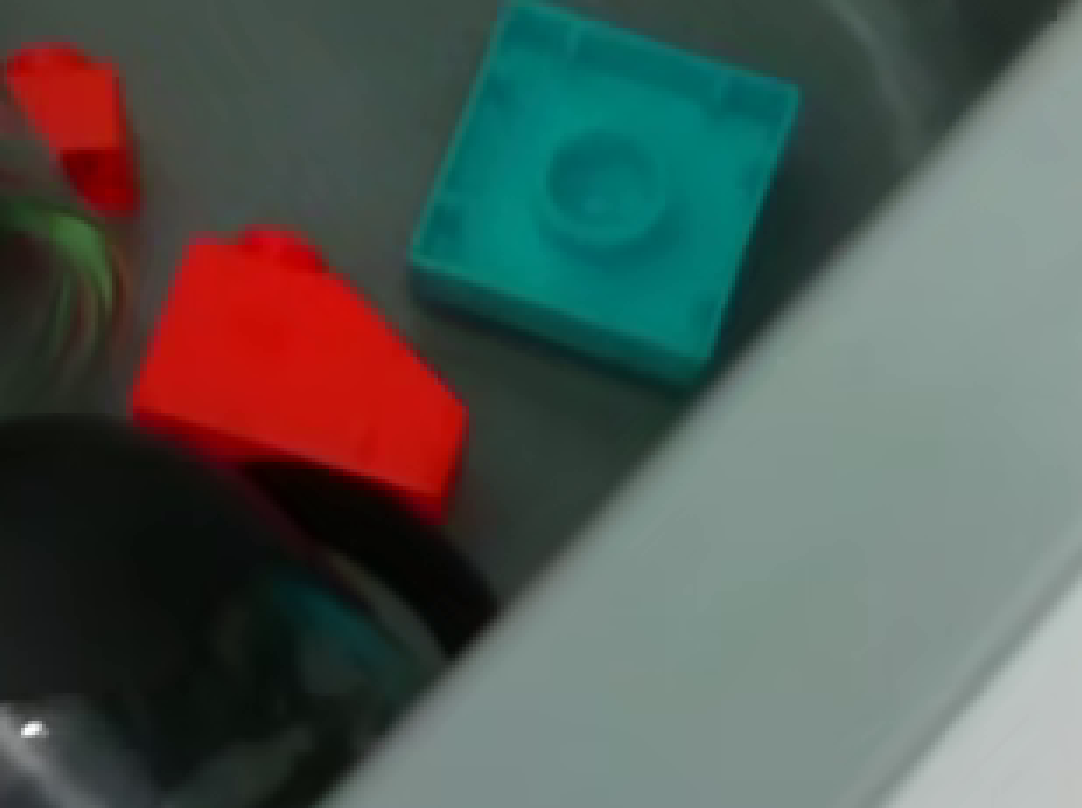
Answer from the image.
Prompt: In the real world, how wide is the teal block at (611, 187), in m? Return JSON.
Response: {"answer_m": 0.032}

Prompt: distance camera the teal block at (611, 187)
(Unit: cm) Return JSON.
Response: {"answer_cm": 22.1}

